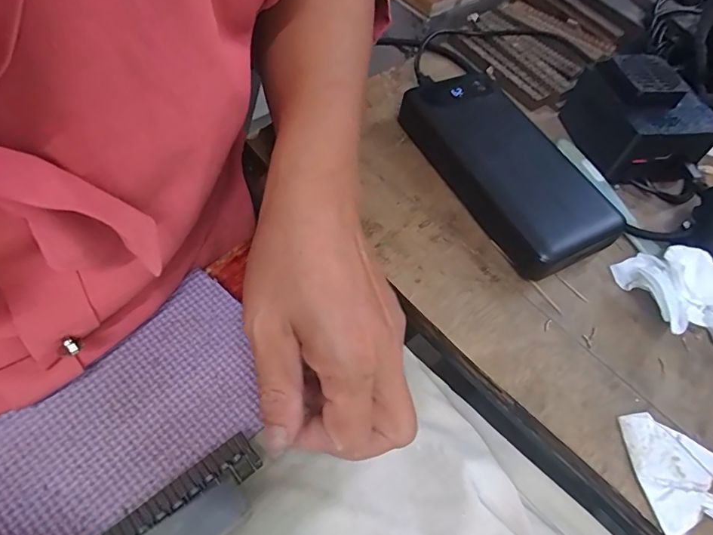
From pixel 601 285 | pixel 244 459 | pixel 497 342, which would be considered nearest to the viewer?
pixel 244 459

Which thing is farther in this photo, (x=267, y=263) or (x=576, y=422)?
(x=576, y=422)

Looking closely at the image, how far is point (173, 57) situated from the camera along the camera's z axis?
18.0 cm

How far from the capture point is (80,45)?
0.16 m

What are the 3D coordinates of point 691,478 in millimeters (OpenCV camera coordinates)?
(157, 99, 211)

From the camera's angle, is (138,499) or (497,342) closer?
(138,499)

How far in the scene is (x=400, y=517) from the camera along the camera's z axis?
21.5 centimetres

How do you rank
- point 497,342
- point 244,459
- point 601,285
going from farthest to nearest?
point 601,285
point 497,342
point 244,459

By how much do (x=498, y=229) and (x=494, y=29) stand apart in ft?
0.70

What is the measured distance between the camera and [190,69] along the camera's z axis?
0.19 meters

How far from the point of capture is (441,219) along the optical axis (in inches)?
11.42

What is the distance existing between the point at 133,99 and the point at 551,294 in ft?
0.76

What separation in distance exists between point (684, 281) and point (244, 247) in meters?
0.27

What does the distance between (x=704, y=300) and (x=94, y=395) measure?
332 mm

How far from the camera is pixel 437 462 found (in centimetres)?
22.7

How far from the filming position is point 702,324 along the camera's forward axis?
10.18 inches

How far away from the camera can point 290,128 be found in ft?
0.71

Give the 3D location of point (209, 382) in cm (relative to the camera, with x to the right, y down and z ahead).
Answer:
(-7.8, 6.1, 24.7)

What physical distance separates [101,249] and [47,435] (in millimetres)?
103

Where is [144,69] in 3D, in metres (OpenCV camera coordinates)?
(-0.078, -0.073, 0.174)

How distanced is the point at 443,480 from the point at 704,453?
127 millimetres

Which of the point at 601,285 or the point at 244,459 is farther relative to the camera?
the point at 601,285

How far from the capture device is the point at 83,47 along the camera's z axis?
0.16 meters
